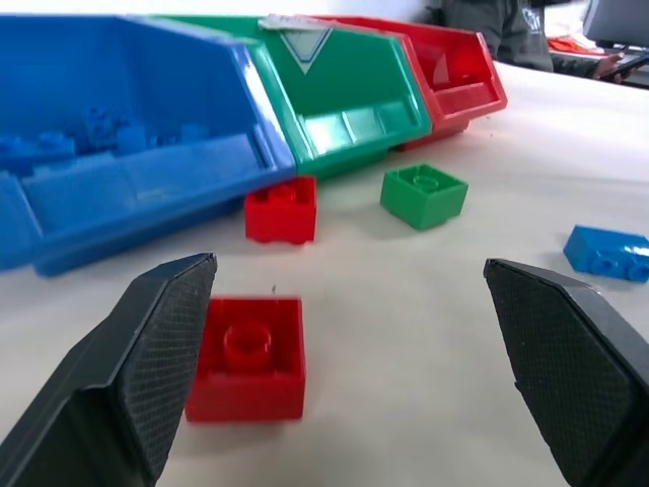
- Point 184,362 is how far from the camera? Roughly is fine. Tell me briefly.
- Point 184,362 appears at a camera distance of 81 mm.
- Point 68,122 is how far from the camera? Roughly is fine. Tell me briefly.
- Point 68,122 appears at a camera distance of 256 mm.
- Point 291,227 is how far from the camera? Roughly is fine. Tell me briefly.
- Point 291,227 appears at a camera distance of 190 mm.
- Point 347,223 is how far from the camera? Roughly is fine. Tell me briefly.
- Point 347,223 appears at a camera distance of 215 mm.
- Point 415,171 is how far from the camera? Roughly is fine. Tell me briefly.
- Point 415,171 appears at a camera distance of 229 mm.
- Point 263,105 is how far from the camera? Roughly is fine. Tell me briefly.
- Point 263,105 appears at a camera distance of 194 mm.
- Based on this photo, what's the distance between point 263,105 and point 184,362? Roughly is fine. Tell me briefly.
- A string stretched from point 263,105 to point 184,362 would measure 147 mm.
